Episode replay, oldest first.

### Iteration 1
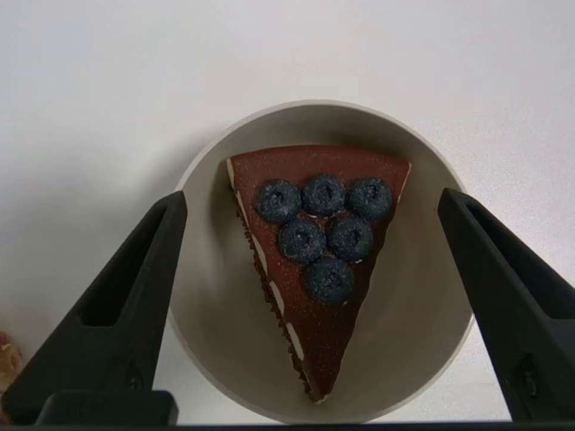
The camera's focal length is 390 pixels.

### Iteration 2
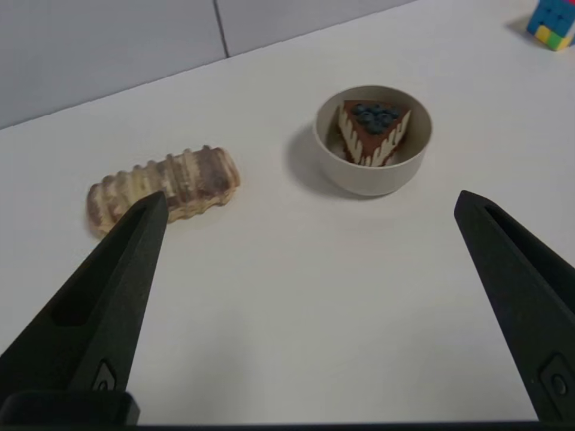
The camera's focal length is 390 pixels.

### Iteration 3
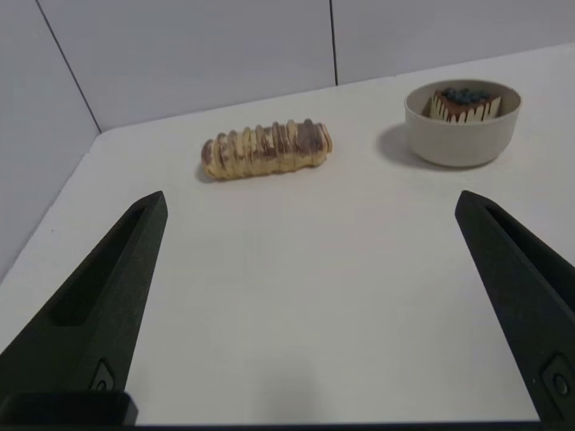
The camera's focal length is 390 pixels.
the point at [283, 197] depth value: 42.0 cm.
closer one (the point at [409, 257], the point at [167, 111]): The point at [409, 257].
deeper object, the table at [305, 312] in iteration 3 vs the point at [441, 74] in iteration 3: The point at [441, 74] in iteration 3.
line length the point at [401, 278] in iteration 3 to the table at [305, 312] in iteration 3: 8.0 cm.
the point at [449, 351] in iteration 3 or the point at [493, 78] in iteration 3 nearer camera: The point at [449, 351] in iteration 3.
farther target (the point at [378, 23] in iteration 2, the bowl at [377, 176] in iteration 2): The point at [378, 23] in iteration 2.
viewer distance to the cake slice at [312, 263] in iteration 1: 15.1 cm.
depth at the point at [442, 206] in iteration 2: 38.8 cm.
